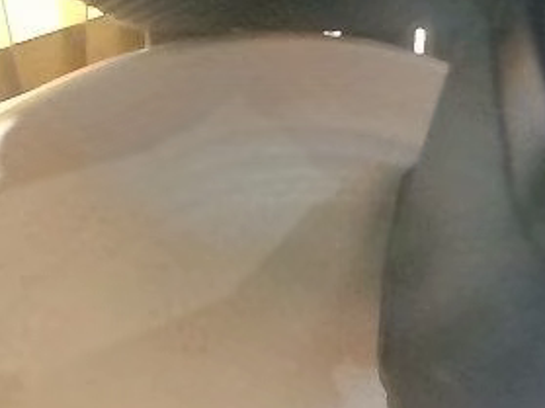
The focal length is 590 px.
<question>Could you estimate how far the spot at pixel x=381, y=248 is from the camera?</question>
<answer>9.3 cm</answer>
<question>Is the gap between the camera and the spot at pixel x=165, y=276 smaller than 5 cm?</question>
<answer>Nope</answer>
<question>Determine whether the spot at pixel x=112, y=280 is located at a distance greater than 4 cm from the camera.</question>
<answer>Yep</answer>
<question>Where along the depth axis is the spot at pixel x=317, y=71, counting from the camera?</question>
<answer>8.1 cm</answer>
<question>Compute the depth of the spot at pixel x=135, y=326 in camera coordinates.</question>
<answer>8.9 cm</answer>
<question>how far away is the spot at pixel x=200, y=301 from the camera in this shot</question>
<answer>9.2 cm</answer>
